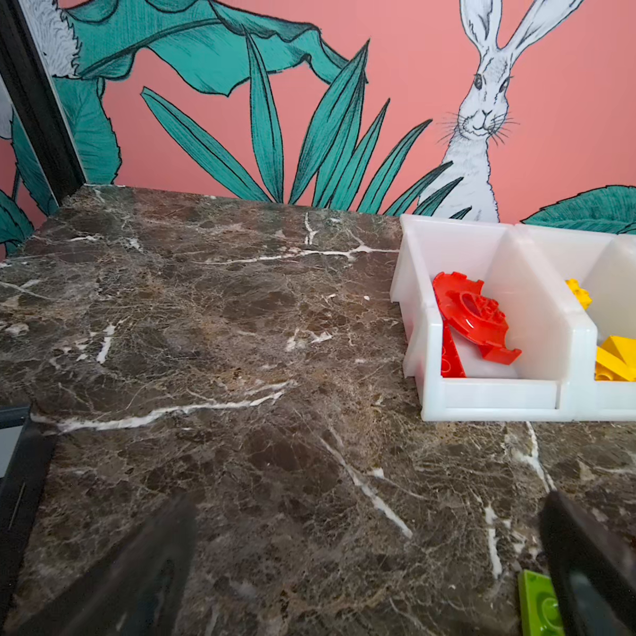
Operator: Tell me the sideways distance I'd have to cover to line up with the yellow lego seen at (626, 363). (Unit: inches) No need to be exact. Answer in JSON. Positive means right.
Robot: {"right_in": 9}
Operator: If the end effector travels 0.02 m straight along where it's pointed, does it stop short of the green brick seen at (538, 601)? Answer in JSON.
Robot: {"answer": true}
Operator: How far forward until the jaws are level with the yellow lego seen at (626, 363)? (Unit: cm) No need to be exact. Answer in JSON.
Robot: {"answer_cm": 20}
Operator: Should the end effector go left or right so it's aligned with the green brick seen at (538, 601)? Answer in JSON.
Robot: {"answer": "right"}
